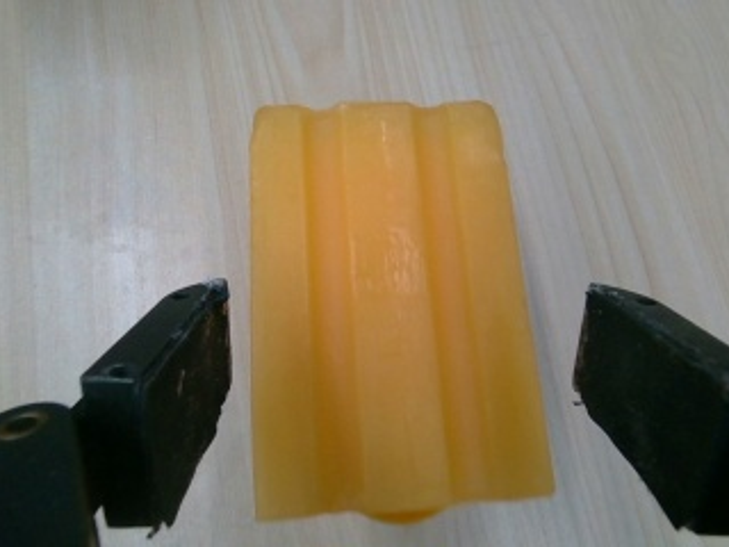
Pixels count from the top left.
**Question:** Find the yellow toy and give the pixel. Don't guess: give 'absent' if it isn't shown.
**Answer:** (390, 308)

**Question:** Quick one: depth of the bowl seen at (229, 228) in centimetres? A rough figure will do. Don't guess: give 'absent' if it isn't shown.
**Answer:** absent

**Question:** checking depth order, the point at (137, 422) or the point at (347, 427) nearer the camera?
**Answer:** point at (137, 422)

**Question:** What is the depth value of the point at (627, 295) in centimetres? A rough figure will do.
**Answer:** 9

